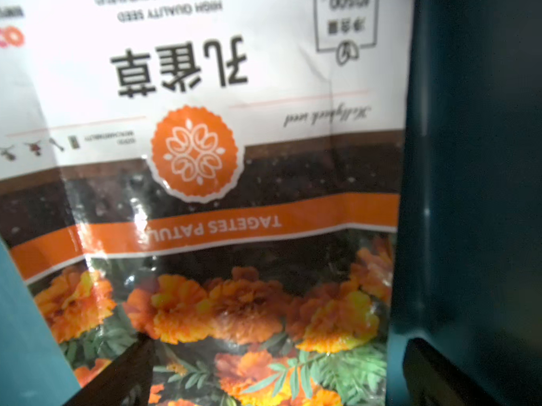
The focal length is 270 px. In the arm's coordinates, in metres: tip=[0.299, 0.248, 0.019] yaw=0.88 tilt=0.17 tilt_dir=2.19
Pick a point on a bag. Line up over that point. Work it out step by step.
Bag: at (194, 218)
Going straight down, the gripper lands at: (275, 352)
Gap right in the picture ~ -0.024 m
Gap up in the picture ~ 0.050 m
Picture right, in the arm's axes = (cos(yaw), sin(yaw)) = (cos(0.88), sin(0.88)) = (0.637, 0.771)
Picture up, in the arm's axes = (-sin(yaw), cos(yaw)) = (-0.771, 0.637)
Move = gap right * picture right + gap up * picture up = -0.024 * (0.637, 0.771) + 0.050 * (-0.771, 0.637) = (-0.054, 0.013) m
Target = tip + move = (0.299, 0.248) + (-0.054, 0.013) = (0.245, 0.261) m
Distance to move = sqrt((-0.054)**2 + 0.013**2) = 0.056 m
Already lined up (within 0.02 m)? 0.056 >= 0.02, so no
